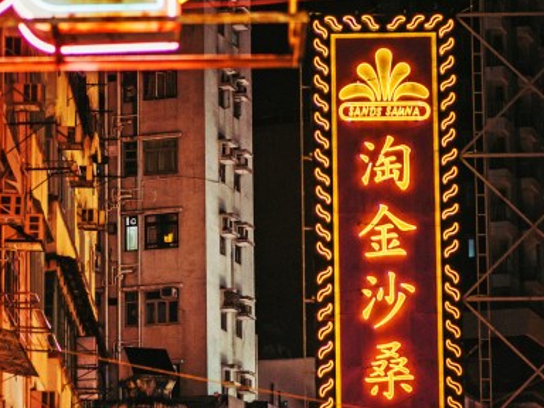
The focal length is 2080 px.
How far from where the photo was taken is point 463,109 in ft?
257

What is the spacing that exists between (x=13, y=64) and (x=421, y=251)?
1658 centimetres

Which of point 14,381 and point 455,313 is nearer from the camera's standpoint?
point 455,313

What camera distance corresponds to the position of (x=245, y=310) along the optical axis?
240 feet

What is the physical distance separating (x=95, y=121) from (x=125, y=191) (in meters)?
23.0

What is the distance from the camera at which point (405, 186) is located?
25.9 metres

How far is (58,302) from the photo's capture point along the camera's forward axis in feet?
131

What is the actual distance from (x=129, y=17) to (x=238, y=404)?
6016cm

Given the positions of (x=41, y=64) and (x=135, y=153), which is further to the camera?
(x=135, y=153)

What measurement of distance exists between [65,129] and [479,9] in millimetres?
44207

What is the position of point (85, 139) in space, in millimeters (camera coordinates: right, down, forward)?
(-3660, -1271, 40815)

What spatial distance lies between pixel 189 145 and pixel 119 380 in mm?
13267

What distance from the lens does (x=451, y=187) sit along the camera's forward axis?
85.4 ft

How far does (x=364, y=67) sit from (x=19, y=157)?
9007 millimetres

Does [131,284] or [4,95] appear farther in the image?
[131,284]

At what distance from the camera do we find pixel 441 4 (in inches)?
2160

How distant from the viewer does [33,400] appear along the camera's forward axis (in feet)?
111

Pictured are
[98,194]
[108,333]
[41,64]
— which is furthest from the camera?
[108,333]

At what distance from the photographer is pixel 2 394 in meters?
28.3

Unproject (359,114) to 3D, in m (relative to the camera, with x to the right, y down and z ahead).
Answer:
(1.07, -1.11, 26.05)

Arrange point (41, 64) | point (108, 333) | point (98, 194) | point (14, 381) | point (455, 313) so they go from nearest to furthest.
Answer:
point (41, 64)
point (455, 313)
point (14, 381)
point (98, 194)
point (108, 333)

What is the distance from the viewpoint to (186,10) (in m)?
10.00

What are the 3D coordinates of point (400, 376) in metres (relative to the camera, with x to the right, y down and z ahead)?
(1.53, 2.07, 25.05)
